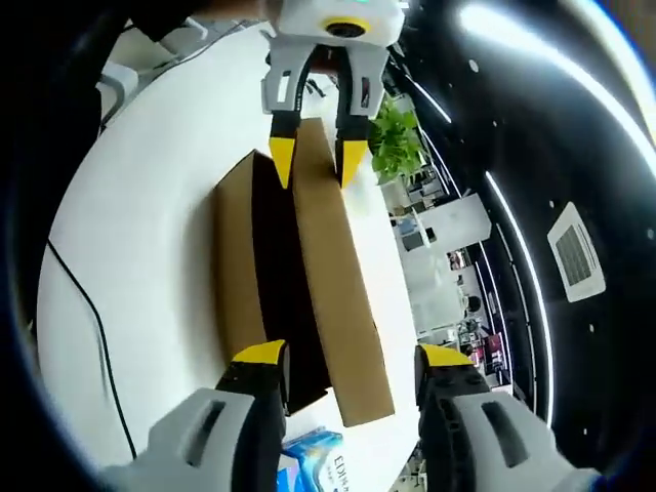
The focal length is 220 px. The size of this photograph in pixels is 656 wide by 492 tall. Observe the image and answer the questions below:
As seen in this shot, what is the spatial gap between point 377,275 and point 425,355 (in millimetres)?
644

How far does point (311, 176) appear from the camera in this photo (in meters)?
0.18

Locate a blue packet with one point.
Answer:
[313,456]

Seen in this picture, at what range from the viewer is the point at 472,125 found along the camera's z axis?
2875mm

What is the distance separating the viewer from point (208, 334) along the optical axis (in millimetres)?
197

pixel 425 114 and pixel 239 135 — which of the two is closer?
pixel 239 135

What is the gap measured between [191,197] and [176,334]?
17.3cm

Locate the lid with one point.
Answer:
(333, 267)

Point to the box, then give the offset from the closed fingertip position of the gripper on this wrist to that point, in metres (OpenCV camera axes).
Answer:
(236,277), offset (-0.124, -0.026, 0.079)

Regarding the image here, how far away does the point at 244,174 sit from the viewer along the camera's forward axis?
229 mm

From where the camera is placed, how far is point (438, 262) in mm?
1184

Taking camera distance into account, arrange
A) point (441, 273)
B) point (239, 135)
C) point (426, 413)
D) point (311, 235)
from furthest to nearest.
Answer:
point (441, 273), point (239, 135), point (311, 235), point (426, 413)

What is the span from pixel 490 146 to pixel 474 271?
294.9 centimetres

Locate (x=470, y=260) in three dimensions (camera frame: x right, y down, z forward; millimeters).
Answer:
(3047, 273, 4485)

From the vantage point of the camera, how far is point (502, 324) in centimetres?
369.3

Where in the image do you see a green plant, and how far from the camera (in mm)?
[398, 138], 662 mm

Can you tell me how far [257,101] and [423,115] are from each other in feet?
17.45

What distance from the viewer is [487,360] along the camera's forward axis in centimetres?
237.0

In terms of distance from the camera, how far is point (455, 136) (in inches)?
148.04

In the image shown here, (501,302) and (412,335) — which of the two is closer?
(412,335)

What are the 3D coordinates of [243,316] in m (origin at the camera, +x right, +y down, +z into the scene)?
(-0.099, 0.067, 0.193)
